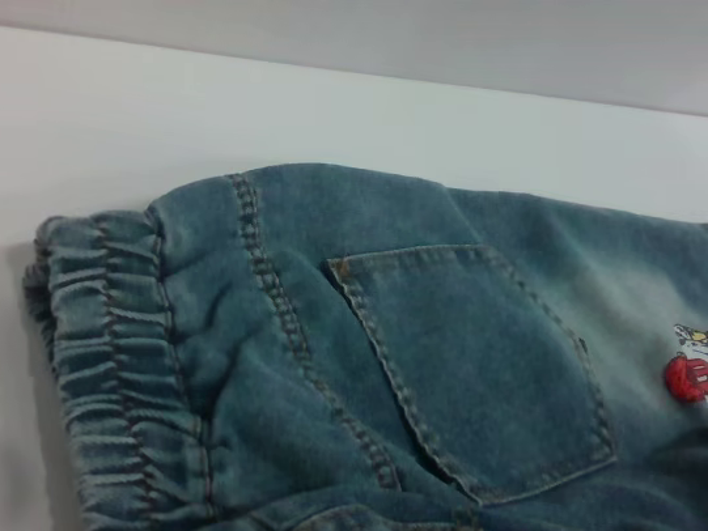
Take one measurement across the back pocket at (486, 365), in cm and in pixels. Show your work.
True size ~ 12.3 cm
Opposite edges: (427, 247), (548, 488)
Size in pixels = sqrt((548 - 427)**2 + (488 - 247)**2) = 270 px
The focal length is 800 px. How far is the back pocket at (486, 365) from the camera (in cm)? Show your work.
Depth = focal length * true size / size in pixels = 800 * 12.3 / 270 = 36.4 cm
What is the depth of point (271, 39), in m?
0.394
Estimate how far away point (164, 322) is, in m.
0.290
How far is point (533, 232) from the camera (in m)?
0.441
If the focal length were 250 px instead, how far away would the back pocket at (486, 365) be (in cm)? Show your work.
Depth = focal length * true size / size in pixels = 250 * 12.3 / 270 = 11.4 cm
